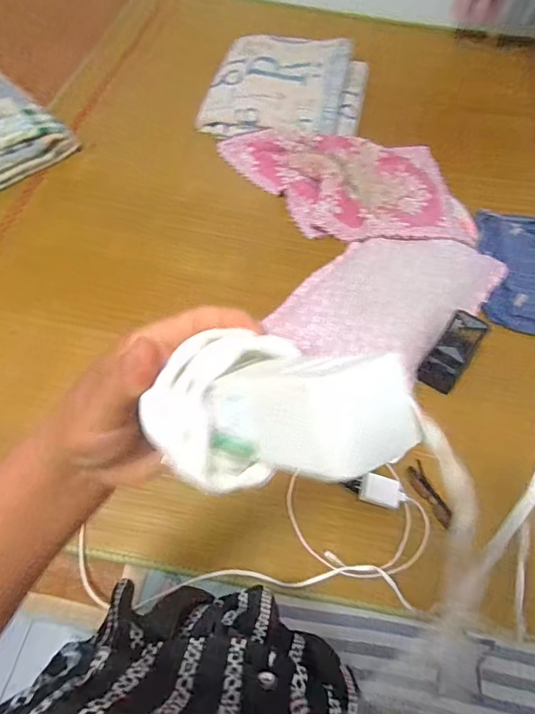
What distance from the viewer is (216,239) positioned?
1.06 meters

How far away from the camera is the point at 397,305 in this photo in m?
0.90

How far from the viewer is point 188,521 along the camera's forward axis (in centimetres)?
71.6

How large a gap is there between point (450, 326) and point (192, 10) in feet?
5.02

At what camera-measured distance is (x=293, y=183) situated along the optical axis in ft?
3.78

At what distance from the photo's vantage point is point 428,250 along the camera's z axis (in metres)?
1.02

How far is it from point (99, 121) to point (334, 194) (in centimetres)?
67.6

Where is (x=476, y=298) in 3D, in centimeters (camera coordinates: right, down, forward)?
(46.0, -12.8, 100.1)

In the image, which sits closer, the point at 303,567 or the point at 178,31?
the point at 303,567

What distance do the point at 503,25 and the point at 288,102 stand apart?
845mm

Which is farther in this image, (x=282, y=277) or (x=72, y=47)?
(x=72, y=47)

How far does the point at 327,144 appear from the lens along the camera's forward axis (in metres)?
1.17

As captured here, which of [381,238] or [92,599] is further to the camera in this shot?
[381,238]

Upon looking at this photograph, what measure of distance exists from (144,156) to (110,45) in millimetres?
562

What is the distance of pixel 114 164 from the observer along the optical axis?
1150 mm

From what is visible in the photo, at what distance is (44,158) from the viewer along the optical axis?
111.0 cm

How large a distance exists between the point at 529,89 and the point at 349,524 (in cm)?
144.7

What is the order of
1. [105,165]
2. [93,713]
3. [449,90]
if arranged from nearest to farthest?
[93,713] → [105,165] → [449,90]

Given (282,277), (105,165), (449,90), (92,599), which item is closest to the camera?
(92,599)

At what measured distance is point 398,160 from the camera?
1.21m

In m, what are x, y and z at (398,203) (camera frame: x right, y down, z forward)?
(0.341, -0.401, 1.184)

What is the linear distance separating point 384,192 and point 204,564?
99.1cm

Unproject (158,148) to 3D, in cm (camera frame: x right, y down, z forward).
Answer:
(-29.0, -55.5, 120.0)
